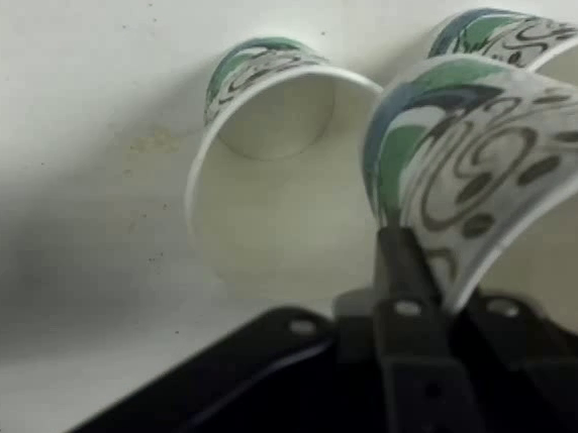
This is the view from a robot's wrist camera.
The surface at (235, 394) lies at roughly 105 mm from the camera.
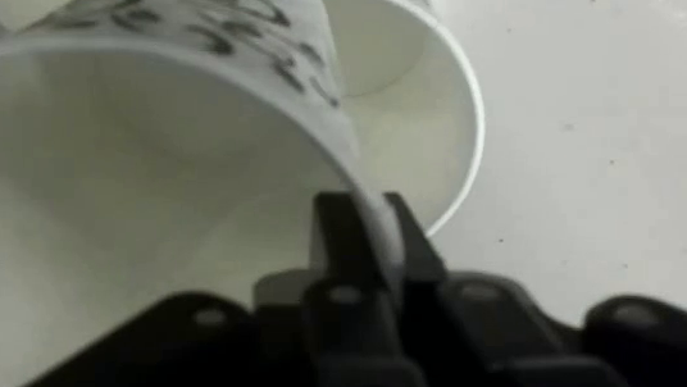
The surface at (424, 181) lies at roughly 278 mm from the camera.
